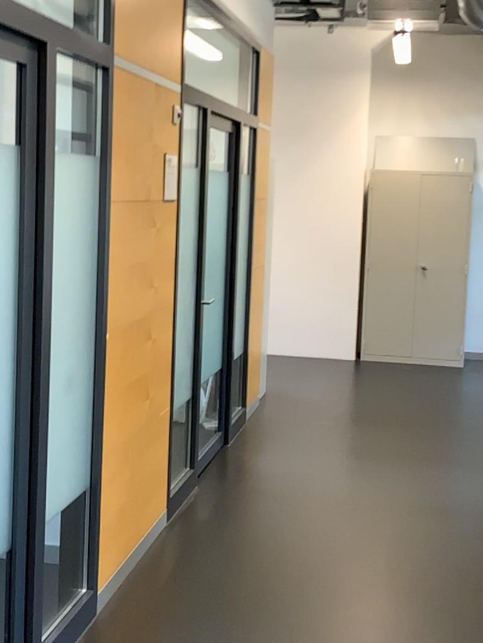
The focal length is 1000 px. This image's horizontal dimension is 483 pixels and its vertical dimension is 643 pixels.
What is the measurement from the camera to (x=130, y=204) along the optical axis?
13.7ft

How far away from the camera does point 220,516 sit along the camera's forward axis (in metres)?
5.05

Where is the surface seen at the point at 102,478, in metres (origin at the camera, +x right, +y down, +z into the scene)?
(-0.53, 0.60, 3.90)

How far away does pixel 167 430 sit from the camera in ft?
16.2

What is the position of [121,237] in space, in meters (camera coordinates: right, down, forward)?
(-0.49, -0.34, 4.08)

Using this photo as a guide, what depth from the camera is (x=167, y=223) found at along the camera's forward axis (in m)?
4.66

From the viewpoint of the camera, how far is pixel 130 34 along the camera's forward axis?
409cm

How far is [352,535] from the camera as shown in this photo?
4826 millimetres

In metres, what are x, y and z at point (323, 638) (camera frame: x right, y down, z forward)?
(0.30, 1.16, 3.73)

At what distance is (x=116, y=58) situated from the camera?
401cm

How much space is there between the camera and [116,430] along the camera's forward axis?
13.7 feet

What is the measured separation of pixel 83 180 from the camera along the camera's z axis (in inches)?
141
